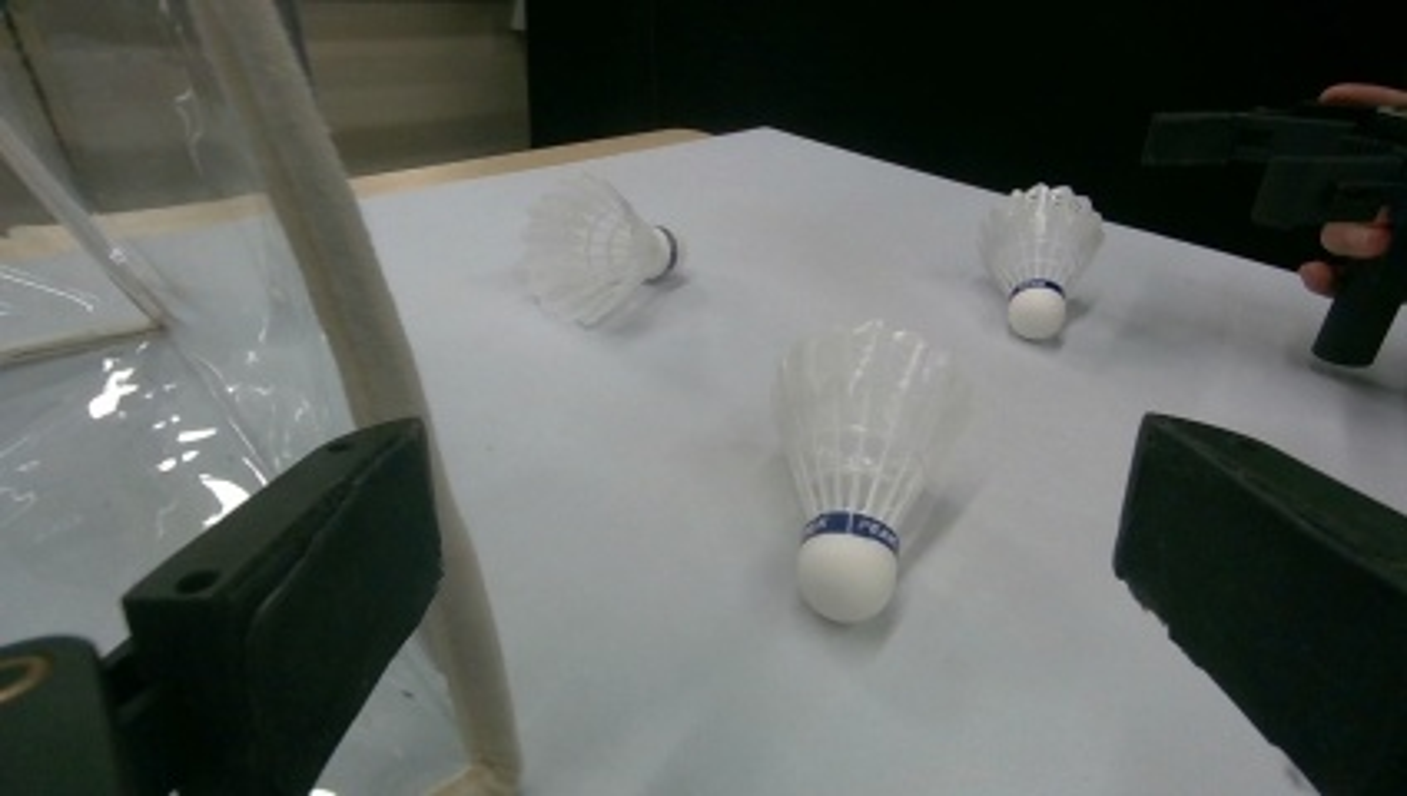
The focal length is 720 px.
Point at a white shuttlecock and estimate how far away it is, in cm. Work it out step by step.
Pixel: (1043, 230)
Edge pixels: (979, 232), (1076, 276)
Span in the image = sqrt((1076 - 979)^2 + (276 - 232)^2) = 107 px
Actual span: about 5.7 cm
Depth = focal length * actual span / span in the image = 720 * 5.7 / 107 = 38.4 cm
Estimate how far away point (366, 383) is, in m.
0.082
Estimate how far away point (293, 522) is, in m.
0.064
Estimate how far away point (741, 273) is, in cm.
39.0
